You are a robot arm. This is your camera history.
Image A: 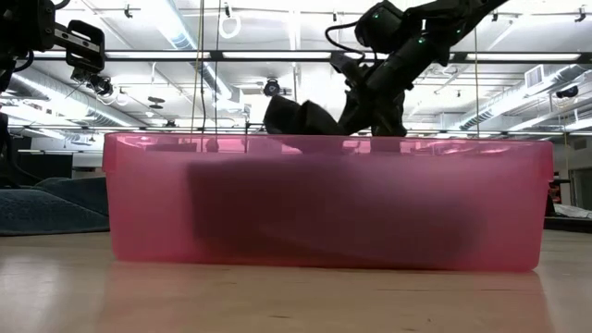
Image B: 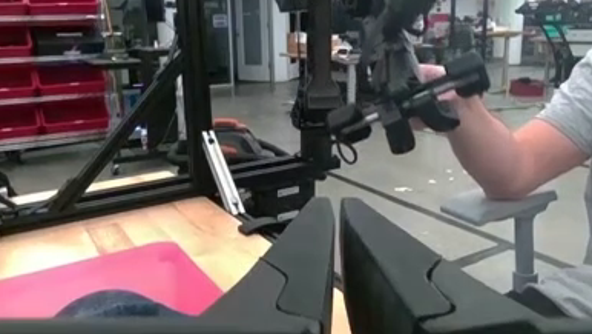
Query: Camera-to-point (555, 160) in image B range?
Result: 70.3 centimetres
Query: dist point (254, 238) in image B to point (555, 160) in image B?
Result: 43.6 centimetres
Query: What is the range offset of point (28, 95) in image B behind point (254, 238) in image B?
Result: 290.4 centimetres
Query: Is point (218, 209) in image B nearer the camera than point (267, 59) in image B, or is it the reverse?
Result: point (218, 209) in image B
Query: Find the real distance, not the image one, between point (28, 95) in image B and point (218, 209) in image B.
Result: 339.6 centimetres
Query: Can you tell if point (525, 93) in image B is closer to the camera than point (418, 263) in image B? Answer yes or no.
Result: no
